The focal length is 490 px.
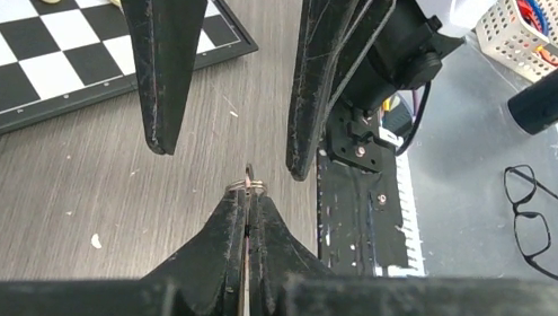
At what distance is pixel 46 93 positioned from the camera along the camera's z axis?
13.68 inches

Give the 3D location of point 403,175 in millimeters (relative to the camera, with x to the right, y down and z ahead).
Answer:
(140, 19, 561)

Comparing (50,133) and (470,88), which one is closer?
(50,133)

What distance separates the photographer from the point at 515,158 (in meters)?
0.724

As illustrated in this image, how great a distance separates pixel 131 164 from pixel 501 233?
459 millimetres

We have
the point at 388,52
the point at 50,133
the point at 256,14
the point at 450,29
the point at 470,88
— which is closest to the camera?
the point at 50,133

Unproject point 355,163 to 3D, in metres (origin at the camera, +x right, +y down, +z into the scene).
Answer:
(0.080, 0.005, 0.519)

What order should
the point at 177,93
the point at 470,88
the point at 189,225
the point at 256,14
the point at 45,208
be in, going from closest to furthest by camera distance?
1. the point at 177,93
2. the point at 45,208
3. the point at 189,225
4. the point at 256,14
5. the point at 470,88

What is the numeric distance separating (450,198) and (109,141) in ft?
1.315

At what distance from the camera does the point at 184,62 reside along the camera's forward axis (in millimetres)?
166

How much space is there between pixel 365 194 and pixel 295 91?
1.254ft

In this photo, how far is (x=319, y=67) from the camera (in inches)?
5.43

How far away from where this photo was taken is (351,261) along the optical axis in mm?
459

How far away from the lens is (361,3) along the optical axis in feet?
0.505

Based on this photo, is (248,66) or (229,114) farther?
(248,66)

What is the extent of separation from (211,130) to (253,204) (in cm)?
32.0

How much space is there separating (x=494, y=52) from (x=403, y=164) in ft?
1.287

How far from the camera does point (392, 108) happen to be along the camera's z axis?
0.612 meters

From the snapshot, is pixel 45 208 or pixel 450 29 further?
pixel 450 29

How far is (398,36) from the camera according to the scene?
1.546 ft

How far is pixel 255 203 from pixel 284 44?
0.457 m

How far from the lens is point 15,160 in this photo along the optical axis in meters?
0.334

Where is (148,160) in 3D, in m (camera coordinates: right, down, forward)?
(-0.107, 0.002, 0.392)
